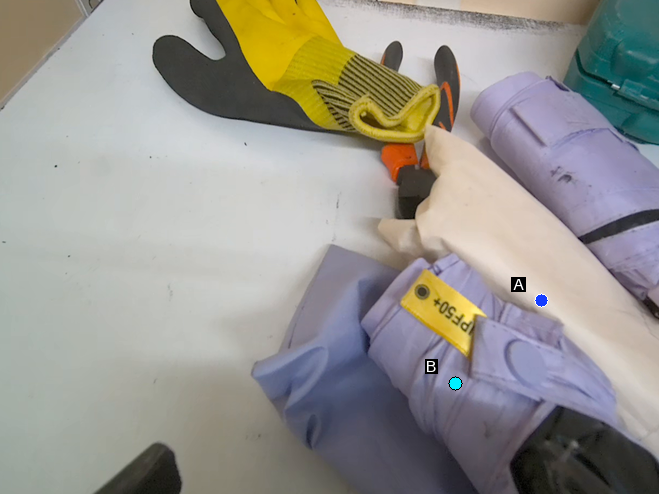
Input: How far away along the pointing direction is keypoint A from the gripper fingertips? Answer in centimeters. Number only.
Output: 5.9
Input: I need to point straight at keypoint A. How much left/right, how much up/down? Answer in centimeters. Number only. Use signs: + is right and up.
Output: +7.4, +0.9
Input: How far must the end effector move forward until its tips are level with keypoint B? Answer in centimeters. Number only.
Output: 1.7
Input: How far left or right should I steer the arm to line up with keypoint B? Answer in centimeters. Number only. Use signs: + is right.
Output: +2.9
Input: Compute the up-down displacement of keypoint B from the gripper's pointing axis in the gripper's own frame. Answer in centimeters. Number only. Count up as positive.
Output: +0.9
